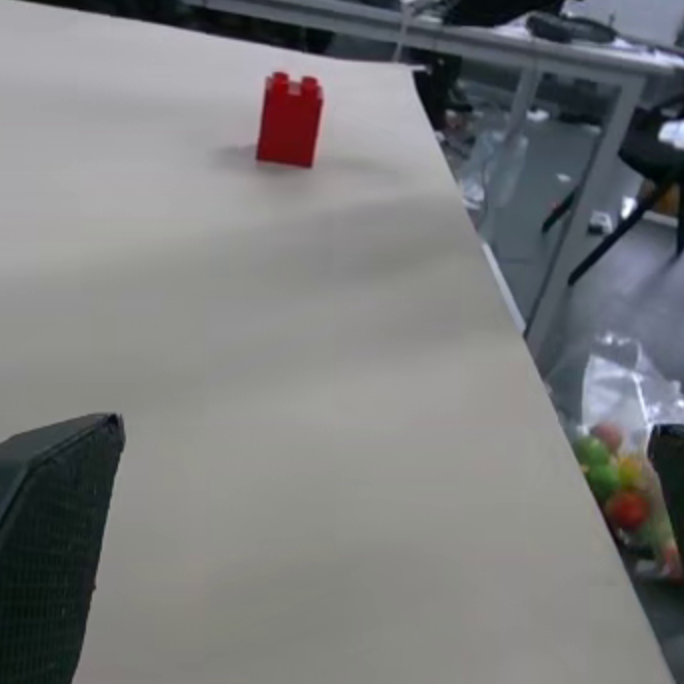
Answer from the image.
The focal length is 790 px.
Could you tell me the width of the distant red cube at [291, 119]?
The width of the distant red cube at [291, 119] is 2.8 centimetres.
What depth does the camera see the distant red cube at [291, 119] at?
The camera's distance to the distant red cube at [291, 119] comes out to 37.0 centimetres.
